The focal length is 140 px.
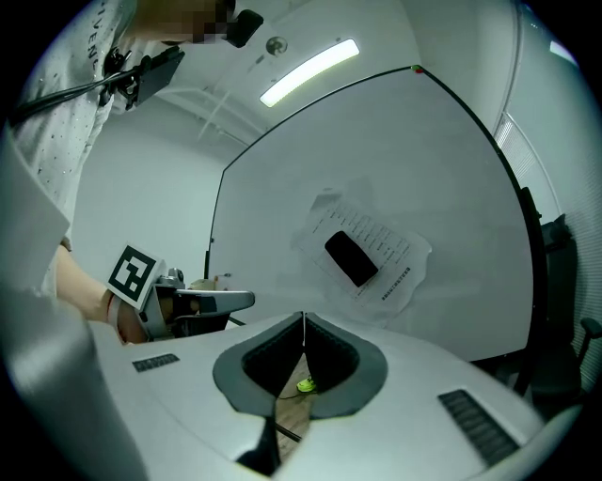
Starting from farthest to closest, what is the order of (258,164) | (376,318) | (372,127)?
(258,164), (372,127), (376,318)

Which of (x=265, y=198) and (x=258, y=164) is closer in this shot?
(x=265, y=198)

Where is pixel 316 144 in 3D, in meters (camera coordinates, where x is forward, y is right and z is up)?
(0.424, 0.050, 0.326)

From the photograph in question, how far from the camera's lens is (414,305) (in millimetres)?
206

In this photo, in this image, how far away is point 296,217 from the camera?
409 mm

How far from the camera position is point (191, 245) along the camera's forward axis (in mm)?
1747

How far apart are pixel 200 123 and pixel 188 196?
148.0 centimetres

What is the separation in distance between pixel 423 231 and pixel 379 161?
19.5 centimetres

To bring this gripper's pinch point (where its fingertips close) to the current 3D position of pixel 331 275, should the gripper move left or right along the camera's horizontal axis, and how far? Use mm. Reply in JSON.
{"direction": "right", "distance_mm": 75}

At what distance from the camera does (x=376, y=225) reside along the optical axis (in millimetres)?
276

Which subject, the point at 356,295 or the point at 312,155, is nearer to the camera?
the point at 356,295

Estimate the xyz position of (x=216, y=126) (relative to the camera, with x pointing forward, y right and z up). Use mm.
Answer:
(1824, -1455, 1963)

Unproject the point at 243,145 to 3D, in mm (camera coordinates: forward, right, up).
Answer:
(2231, -1085, 1773)

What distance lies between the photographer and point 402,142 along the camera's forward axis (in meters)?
0.265

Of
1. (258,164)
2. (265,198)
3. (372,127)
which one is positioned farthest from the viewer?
(258,164)

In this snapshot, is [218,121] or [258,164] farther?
[218,121]

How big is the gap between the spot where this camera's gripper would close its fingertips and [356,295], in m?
0.213

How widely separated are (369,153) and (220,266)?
778 mm

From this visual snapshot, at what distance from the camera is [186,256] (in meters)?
1.677

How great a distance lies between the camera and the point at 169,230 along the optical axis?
1.524m

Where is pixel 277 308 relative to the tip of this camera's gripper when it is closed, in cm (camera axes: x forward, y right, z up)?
(28.7, -6.6, -14.9)

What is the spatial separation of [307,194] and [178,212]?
7.108 ft

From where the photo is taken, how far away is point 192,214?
5.852ft

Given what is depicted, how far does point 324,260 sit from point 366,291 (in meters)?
0.118

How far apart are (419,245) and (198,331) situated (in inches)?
15.40

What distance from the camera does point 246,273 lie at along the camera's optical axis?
0.513 metres

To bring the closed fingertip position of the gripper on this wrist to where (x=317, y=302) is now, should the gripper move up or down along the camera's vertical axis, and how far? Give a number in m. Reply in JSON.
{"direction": "down", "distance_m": 0.096}
